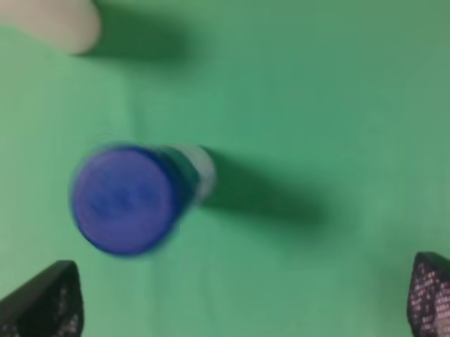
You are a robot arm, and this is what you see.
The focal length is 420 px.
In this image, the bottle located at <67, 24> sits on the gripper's left.
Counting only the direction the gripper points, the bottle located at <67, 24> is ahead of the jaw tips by 0.22 m.
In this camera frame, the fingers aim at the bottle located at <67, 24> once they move up.
